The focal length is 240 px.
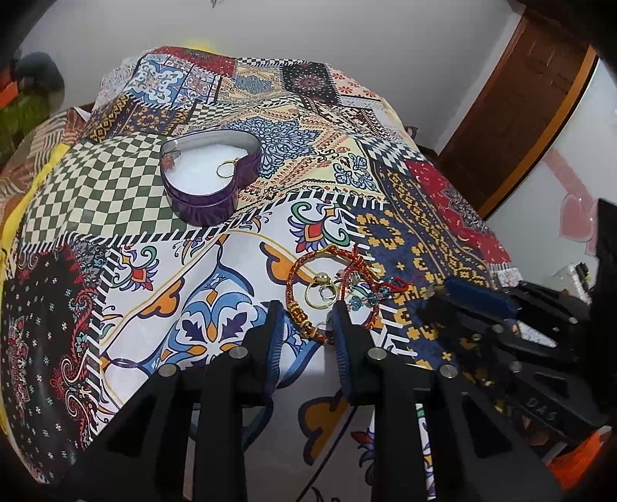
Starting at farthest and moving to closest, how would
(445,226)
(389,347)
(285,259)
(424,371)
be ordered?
1. (445,226)
2. (285,259)
3. (389,347)
4. (424,371)

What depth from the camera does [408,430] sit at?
4.4 centimetres

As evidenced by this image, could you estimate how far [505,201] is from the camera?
88.4cm

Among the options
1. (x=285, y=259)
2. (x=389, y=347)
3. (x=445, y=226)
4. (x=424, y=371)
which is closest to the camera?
(x=424, y=371)

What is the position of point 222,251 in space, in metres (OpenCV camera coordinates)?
(-0.060, 0.002, 0.157)

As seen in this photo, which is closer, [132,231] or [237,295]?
[237,295]

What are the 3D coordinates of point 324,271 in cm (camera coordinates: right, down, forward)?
(1.0, 1.4, 14.6)

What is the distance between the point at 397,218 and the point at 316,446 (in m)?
0.192

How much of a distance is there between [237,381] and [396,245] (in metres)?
0.149

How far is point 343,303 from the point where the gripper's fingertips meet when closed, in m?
0.024

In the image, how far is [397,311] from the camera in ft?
0.452

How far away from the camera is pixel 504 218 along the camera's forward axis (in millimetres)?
897

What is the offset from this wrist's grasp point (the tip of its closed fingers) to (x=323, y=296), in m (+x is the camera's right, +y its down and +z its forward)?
(0.009, -0.007, 0.005)

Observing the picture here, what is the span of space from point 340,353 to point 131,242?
0.183m

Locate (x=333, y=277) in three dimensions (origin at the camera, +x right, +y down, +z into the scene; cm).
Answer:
(1.5, 1.8, 14.5)

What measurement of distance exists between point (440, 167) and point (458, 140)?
32.3cm

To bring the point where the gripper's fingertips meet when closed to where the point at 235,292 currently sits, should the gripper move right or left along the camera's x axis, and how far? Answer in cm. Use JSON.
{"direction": "left", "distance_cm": 4.0}

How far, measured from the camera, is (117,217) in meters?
0.166

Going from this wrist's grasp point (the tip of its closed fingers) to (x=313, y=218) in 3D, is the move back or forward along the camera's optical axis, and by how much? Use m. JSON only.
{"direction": "forward", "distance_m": 0.038}

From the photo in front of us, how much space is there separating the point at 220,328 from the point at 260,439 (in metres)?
0.059

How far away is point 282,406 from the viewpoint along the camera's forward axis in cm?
8.8

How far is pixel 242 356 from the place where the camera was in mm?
75

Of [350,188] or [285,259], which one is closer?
[285,259]

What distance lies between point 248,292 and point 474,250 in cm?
22.9

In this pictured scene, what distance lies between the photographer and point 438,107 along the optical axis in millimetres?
1515

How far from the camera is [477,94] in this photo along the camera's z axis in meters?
1.307

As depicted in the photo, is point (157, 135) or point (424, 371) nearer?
point (424, 371)
